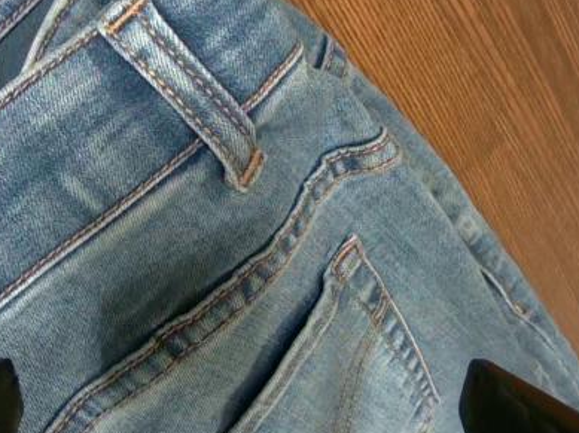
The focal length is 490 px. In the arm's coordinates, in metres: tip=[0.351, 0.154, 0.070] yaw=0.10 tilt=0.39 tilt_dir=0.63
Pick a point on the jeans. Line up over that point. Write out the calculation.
Jeans: pixel (140, 206)
Spot straight below the gripper: (167, 253)
Gap right in the image ≈ -0.008 m
Gap up in the image ≈ 0.017 m
Image right, in the arm's axes = (cos(yaw), sin(yaw)) = (cos(0.10), sin(0.10)) = (0.995, 0.100)
Image up, in the arm's axes = (-sin(yaw), cos(yaw)) = (-0.100, 0.995)
Move = gap right × image right + gap up × image up = -0.008 × (0.995, 0.100) + 0.017 × (-0.100, 0.995) = (-0.010, 0.016) m
New position = tip + move = (0.351, 0.154) + (-0.010, 0.016) = (0.341, 0.170) m
Distance to move = √((-0.010)² + 0.016²) = 0.019 m
Lined up to begin with (within 0.02 m)? 0.019 < 0.02, so yes
